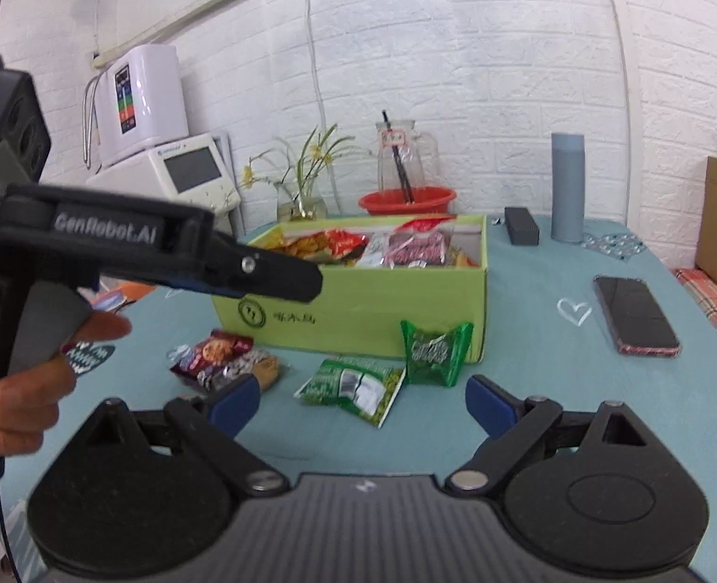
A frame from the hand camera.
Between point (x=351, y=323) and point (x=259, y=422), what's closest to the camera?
Point (x=259, y=422).
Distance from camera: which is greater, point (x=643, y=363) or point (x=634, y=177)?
Point (x=634, y=177).
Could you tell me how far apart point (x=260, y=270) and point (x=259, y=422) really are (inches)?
7.4 inches.
